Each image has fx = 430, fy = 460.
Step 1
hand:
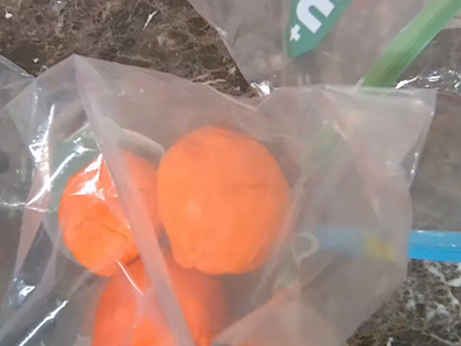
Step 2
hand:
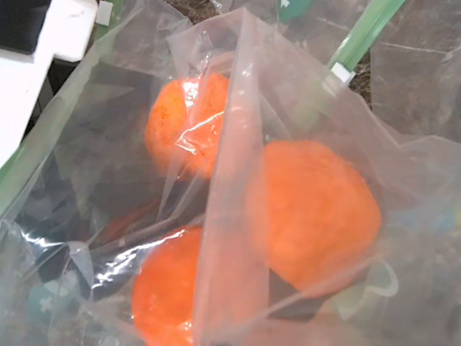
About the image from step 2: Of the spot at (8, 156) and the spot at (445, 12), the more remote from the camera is the spot at (445, 12).
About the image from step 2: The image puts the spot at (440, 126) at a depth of 25.7 centimeters.
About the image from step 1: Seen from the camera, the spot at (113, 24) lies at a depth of 32.8 centimeters.
